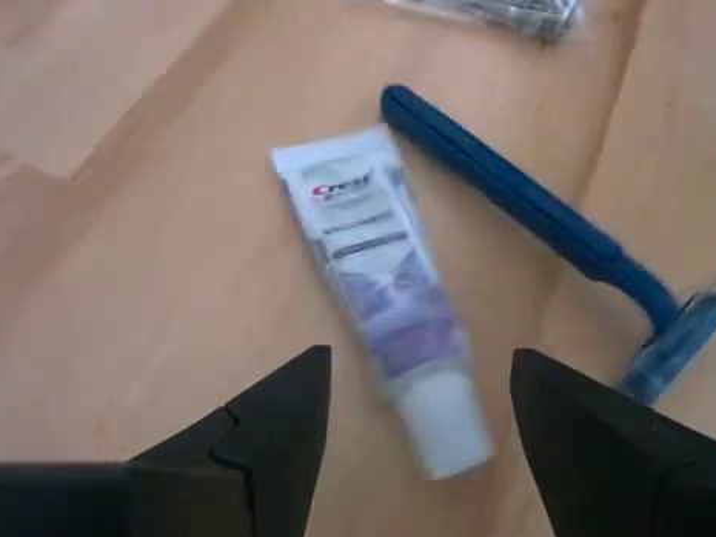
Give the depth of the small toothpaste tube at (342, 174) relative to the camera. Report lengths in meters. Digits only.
0.138
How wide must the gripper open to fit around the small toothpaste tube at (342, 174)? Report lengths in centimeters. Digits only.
2.3
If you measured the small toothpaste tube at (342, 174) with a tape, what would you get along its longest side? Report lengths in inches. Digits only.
3.8
